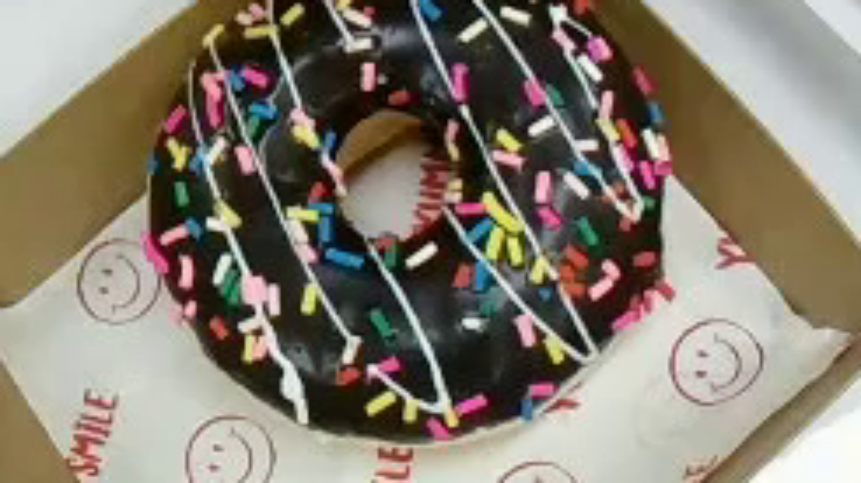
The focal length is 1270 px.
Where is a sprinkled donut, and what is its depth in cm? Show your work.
Pixel: (439, 330)
Endpoints: (156, 158), (660, 219)
Apparent span = √((660 - 156)² + (219 - 158)²) = 508 px
Physical span ≈ 9.0 cm
Depth = focal length · physical span / apparent span = 1270 · 9.0 / 508 = 22.5 cm
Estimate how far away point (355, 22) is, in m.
0.216
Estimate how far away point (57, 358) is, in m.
0.258
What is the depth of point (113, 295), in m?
0.258
